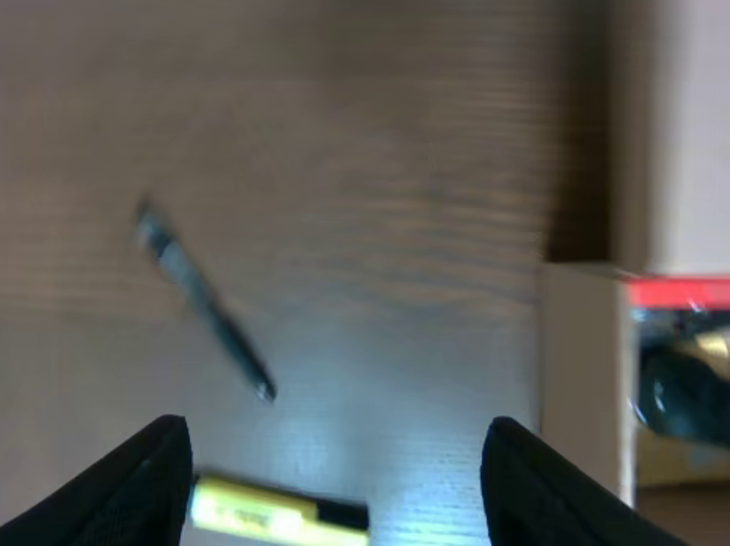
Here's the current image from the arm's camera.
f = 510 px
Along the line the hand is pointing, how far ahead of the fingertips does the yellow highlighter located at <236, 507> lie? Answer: Still 14.1cm.
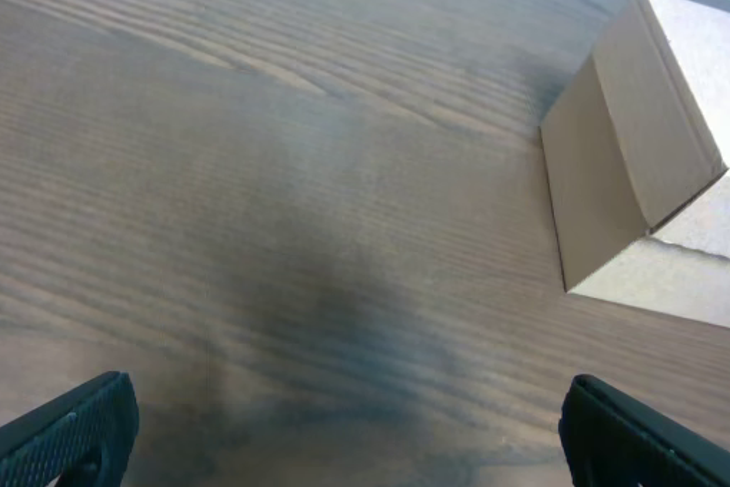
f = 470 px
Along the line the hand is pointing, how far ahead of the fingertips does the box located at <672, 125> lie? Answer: Still 12.3cm.
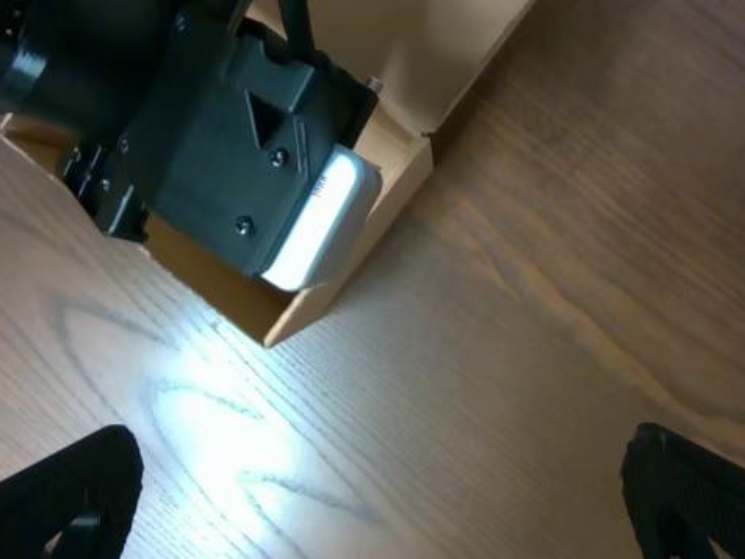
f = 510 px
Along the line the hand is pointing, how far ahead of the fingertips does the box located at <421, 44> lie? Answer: Still 18.7cm.
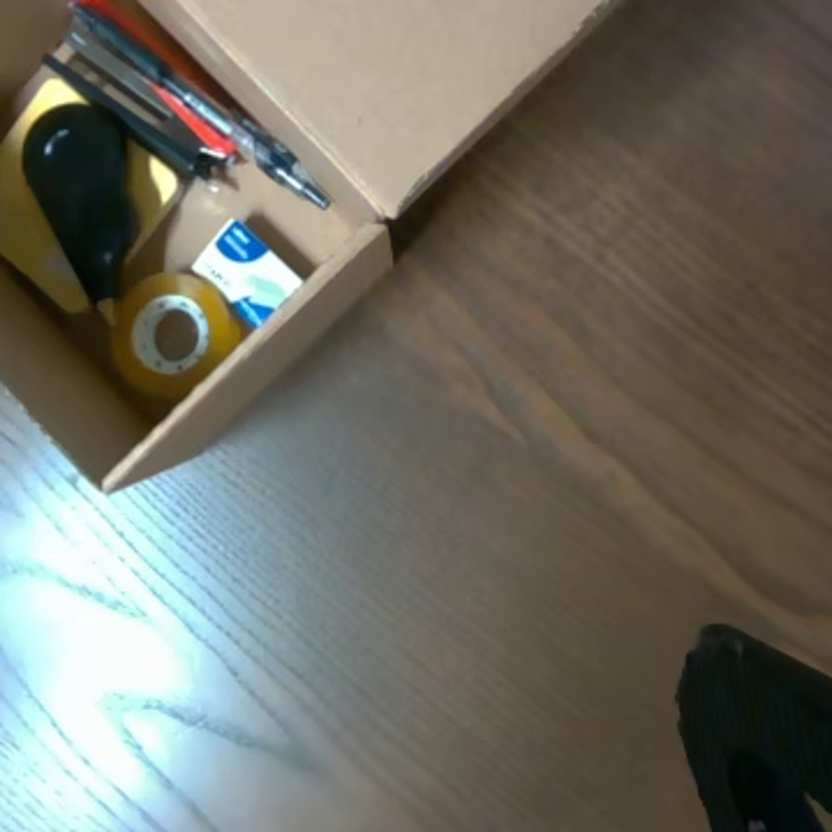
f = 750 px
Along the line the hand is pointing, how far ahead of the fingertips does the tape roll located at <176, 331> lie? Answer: Still 24.7cm.
